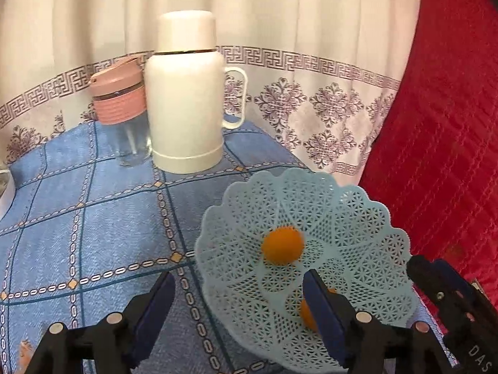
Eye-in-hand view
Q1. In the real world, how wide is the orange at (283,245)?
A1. The span of the orange at (283,245) from edge to edge is 4.3cm.

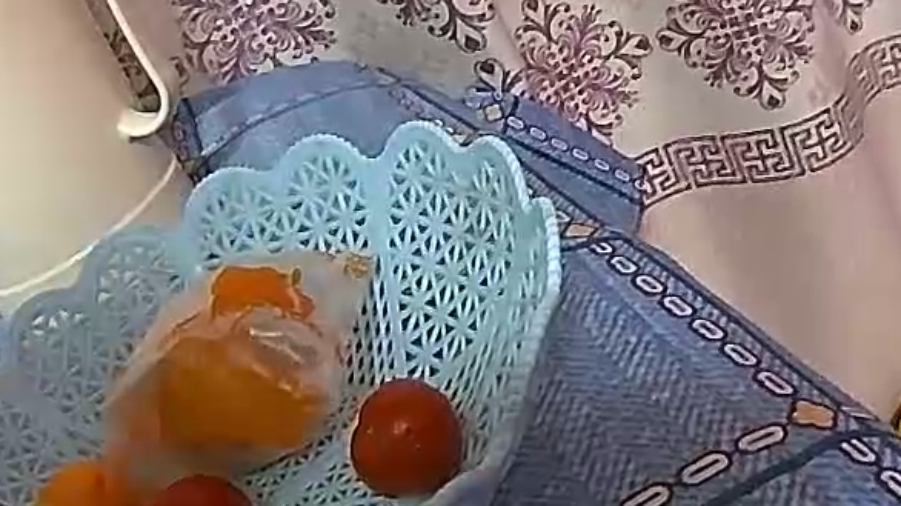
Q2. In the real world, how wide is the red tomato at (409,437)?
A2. The span of the red tomato at (409,437) from edge to edge is 2.6cm.

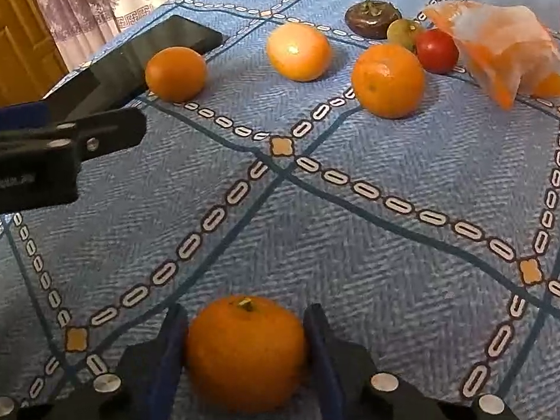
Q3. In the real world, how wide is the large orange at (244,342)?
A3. The span of the large orange at (244,342) from edge to edge is 3.5cm.

